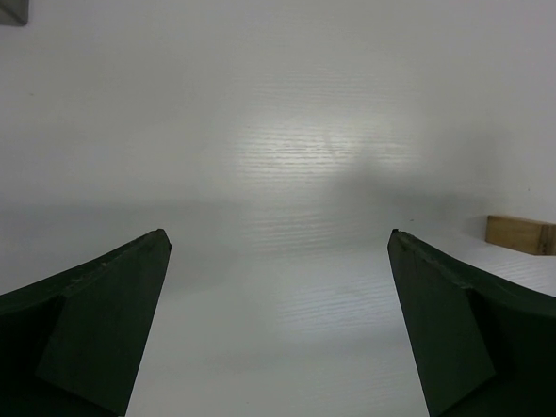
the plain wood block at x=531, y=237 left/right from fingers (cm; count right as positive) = 22.6
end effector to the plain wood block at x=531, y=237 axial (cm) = 10.0
